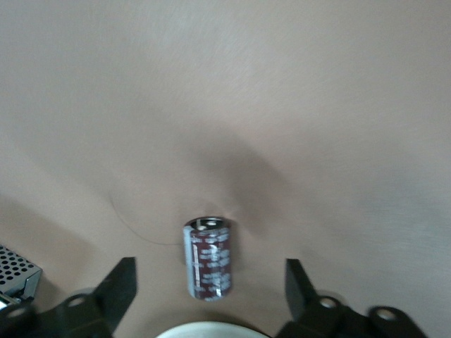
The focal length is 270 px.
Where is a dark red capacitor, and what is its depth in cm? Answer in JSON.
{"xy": [208, 267], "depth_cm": 16.9}
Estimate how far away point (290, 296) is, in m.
0.14
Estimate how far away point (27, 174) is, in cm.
21.4
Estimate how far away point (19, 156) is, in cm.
21.2
